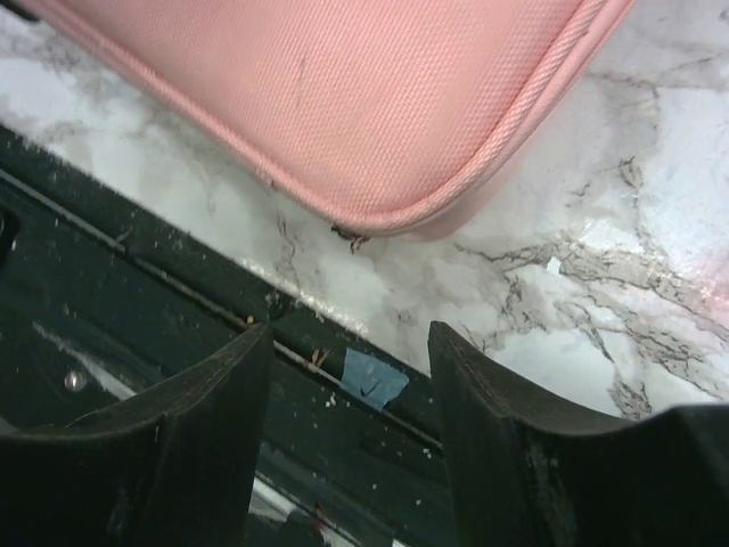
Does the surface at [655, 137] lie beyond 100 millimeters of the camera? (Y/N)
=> Y
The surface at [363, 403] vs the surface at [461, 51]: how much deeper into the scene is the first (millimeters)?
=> I'd say 117 millimeters.
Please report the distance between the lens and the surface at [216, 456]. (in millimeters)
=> The camera is 94 millimeters from the surface at [216, 456].
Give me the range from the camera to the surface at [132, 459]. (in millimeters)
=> 61 millimeters or so.
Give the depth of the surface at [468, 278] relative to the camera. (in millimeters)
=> Approximately 208 millimeters.
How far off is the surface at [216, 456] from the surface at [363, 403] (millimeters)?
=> Somewhere around 142 millimeters.
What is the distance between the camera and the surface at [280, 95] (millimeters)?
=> 123 millimeters or so.
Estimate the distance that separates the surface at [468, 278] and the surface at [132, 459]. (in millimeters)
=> Straight line: 169 millimeters.
